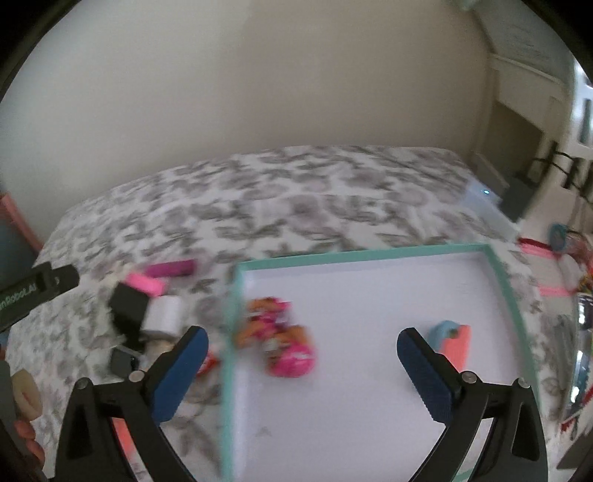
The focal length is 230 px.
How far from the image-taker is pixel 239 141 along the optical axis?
0.452m

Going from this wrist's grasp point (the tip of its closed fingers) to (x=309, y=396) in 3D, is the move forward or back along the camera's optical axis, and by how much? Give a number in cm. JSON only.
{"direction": "forward", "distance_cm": 4.2}

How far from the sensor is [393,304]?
0.698 feet

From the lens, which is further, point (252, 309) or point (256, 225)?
point (256, 225)

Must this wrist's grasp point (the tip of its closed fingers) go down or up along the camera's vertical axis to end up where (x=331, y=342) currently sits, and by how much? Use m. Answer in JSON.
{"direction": "down", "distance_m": 0.038}

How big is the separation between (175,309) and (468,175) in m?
0.534

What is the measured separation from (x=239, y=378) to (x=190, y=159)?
0.511 metres

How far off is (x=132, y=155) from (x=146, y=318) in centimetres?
51.9

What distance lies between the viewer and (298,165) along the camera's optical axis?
0.382 meters

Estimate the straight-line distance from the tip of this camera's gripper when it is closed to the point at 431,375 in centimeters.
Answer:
7.8

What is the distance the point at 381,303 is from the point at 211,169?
0.405 metres

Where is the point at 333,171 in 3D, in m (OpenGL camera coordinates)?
(0.055, 0.152, -0.361)

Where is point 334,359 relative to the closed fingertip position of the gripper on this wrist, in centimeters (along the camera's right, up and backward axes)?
(2.9, -5.1, -6.0)

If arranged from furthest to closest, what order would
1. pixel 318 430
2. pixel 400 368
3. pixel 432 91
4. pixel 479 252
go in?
pixel 432 91 → pixel 479 252 → pixel 400 368 → pixel 318 430

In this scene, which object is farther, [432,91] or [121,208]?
[121,208]

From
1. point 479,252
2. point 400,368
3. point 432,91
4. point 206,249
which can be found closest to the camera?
point 400,368

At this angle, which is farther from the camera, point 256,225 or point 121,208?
point 121,208

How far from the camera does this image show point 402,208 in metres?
0.294

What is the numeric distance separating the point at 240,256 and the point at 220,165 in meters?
0.258

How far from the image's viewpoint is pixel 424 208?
29.2 centimetres

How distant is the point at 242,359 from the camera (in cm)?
19.5

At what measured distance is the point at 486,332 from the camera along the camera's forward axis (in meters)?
0.176

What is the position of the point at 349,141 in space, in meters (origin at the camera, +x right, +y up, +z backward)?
(0.108, 0.266, -0.449)

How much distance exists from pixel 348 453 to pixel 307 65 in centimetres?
58.0

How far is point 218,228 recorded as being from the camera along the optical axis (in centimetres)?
30.7

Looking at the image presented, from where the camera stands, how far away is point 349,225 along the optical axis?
0.936 ft

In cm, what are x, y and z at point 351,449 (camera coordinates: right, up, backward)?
(4.2, -15.6, -13.9)
